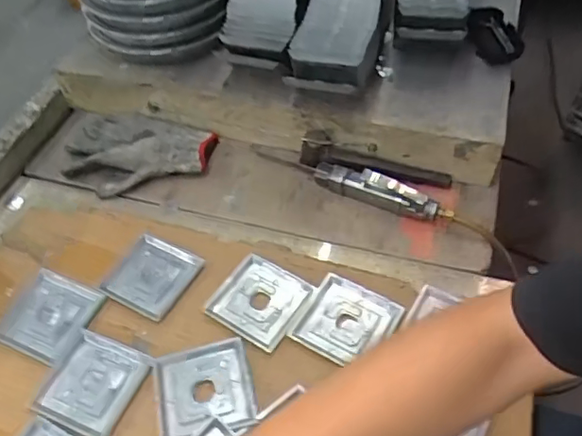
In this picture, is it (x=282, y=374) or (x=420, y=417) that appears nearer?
(x=420, y=417)

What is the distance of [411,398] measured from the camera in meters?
0.34

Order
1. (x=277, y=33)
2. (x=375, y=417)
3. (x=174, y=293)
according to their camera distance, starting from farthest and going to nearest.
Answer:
1. (x=277, y=33)
2. (x=174, y=293)
3. (x=375, y=417)

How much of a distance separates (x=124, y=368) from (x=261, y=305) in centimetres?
14.9

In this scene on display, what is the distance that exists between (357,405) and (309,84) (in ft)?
1.29

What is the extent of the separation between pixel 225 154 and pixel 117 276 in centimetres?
22.7

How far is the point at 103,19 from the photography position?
774 mm

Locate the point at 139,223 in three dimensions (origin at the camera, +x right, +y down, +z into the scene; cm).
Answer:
(-18.5, 0.6, 68.2)

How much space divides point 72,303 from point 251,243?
205mm

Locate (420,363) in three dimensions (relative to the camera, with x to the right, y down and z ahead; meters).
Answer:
(0.080, 0.090, 0.347)

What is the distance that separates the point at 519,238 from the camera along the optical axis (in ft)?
4.61

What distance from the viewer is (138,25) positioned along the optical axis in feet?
2.49

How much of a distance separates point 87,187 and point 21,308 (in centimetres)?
18.9

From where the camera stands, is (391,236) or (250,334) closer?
(250,334)

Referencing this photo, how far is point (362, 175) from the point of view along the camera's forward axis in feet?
2.21

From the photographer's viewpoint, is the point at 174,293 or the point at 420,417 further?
the point at 174,293

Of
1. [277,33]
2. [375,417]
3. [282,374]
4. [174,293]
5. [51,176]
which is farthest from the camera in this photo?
[51,176]

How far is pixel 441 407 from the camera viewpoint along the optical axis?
0.35 meters

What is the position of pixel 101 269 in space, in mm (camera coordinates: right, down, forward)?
(-218, 59, 644)

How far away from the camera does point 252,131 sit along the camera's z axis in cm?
72.9

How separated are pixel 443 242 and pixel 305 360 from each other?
0.21m

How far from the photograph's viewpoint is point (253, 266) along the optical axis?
2.030ft

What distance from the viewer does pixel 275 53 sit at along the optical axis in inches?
26.51
